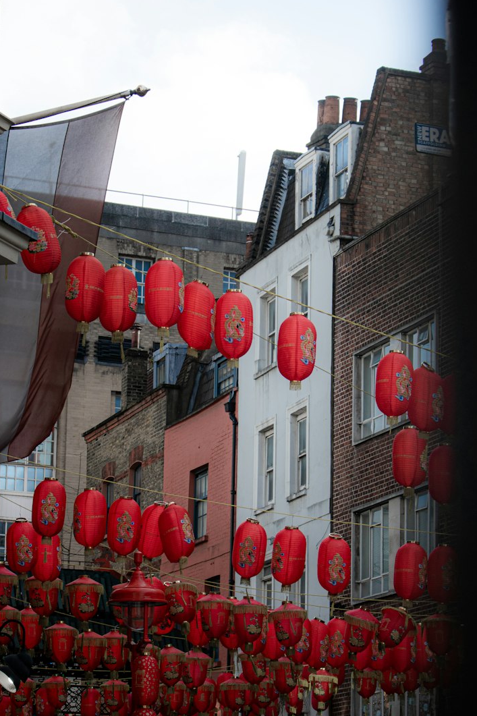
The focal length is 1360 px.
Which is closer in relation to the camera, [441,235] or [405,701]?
[441,235]

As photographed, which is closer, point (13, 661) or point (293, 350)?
point (13, 661)

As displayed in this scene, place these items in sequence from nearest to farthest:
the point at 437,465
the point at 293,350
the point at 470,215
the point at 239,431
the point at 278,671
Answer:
the point at 470,215
the point at 437,465
the point at 293,350
the point at 278,671
the point at 239,431

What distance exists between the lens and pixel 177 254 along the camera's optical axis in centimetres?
5448

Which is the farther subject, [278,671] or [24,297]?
[278,671]

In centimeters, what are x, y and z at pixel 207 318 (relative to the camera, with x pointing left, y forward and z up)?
(38, 1673, 49)

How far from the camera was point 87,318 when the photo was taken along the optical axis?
50.1 ft

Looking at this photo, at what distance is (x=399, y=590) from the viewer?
2030cm

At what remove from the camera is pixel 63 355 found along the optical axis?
14829 millimetres

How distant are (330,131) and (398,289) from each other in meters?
8.74

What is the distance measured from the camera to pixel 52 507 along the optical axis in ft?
63.9

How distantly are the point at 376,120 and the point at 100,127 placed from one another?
18.2 m

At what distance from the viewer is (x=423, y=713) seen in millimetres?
25453

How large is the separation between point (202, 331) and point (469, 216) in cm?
1522

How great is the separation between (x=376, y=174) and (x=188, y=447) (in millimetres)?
10532

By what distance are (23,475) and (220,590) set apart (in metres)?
19.0

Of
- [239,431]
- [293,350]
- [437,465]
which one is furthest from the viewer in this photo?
[239,431]

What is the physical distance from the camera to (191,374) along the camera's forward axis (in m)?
41.7

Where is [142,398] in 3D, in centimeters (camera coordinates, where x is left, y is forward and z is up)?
(305, 4332, -129)

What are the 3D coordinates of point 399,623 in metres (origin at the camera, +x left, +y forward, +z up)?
(-2.63, 22.04, -4.34)

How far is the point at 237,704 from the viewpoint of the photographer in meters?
26.5

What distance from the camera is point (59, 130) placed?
15.2 m

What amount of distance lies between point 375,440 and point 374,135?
8.05m
